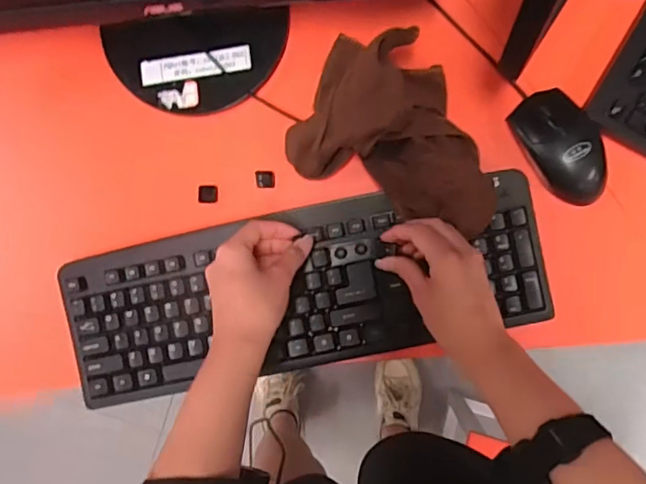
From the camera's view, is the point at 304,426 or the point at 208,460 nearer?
the point at 208,460

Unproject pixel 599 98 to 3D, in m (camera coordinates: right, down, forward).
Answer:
(0.253, -0.131, 0.491)

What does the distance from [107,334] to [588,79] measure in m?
0.509

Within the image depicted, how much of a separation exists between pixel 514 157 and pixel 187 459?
380 mm

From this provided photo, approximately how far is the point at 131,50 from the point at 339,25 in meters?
0.205

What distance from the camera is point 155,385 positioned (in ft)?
1.689

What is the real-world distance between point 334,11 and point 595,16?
250 millimetres

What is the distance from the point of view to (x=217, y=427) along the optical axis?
0.345m

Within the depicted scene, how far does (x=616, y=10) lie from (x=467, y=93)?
161 mm

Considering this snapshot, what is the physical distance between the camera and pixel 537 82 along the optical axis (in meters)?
0.513

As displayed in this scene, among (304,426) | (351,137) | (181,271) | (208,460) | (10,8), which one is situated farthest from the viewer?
(304,426)

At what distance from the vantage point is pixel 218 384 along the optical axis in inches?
14.26

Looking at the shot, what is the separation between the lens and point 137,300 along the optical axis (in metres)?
0.516

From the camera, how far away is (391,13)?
53.8 centimetres

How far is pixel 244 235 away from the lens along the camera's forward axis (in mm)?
449

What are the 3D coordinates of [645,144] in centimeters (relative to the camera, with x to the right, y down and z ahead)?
(29.4, -8.9, 48.6)

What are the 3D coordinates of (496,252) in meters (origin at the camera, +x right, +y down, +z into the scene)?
(0.156, 0.010, 0.482)

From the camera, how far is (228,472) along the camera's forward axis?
34.1cm

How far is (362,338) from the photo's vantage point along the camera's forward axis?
0.496 metres

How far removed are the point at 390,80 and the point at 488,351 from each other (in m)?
0.222

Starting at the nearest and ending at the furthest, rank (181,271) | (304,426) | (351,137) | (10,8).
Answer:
(351,137), (181,271), (10,8), (304,426)

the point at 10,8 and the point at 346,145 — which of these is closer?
the point at 346,145

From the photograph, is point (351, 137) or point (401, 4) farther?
point (401, 4)
